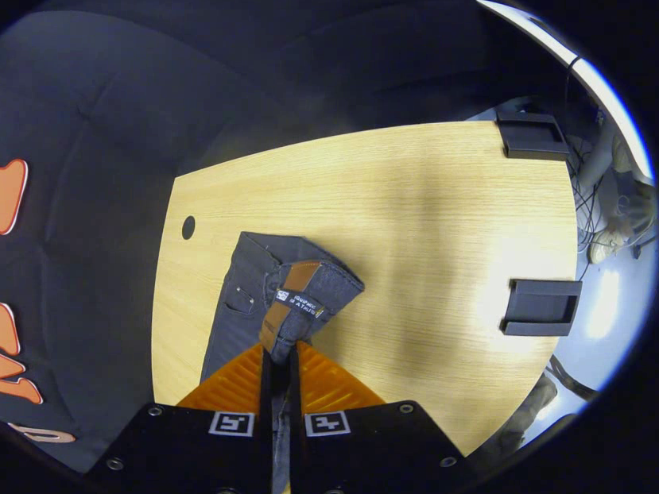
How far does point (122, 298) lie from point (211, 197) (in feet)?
1.271

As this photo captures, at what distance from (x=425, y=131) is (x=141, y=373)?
3.032ft

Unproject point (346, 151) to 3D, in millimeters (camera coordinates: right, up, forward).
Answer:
(27, 143, 318)

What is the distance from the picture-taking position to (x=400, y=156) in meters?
0.278

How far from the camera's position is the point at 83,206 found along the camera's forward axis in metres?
0.358

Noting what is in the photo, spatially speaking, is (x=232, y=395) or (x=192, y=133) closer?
(x=232, y=395)

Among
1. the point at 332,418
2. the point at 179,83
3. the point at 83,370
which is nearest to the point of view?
the point at 332,418

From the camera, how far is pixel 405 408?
71mm

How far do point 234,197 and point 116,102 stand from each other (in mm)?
449

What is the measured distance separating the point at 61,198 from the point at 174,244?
310 millimetres

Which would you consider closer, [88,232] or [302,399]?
[302,399]

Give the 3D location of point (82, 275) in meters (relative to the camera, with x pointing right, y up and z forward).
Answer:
(-0.550, -0.085, 0.372)

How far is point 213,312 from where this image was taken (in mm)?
403

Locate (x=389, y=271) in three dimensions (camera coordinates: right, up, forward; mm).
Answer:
(65, -29, 268)

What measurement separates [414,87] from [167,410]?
103.0 centimetres

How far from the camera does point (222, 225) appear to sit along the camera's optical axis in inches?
16.86

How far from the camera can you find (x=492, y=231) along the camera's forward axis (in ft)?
0.708

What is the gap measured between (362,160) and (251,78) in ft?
1.906

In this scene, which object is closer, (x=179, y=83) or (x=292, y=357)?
(x=292, y=357)

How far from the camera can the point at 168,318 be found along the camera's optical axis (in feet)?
1.618

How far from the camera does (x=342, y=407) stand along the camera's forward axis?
80 millimetres

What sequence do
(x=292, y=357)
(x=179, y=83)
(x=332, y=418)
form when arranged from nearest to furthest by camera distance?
(x=332, y=418), (x=292, y=357), (x=179, y=83)

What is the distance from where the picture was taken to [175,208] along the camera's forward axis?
55.0cm
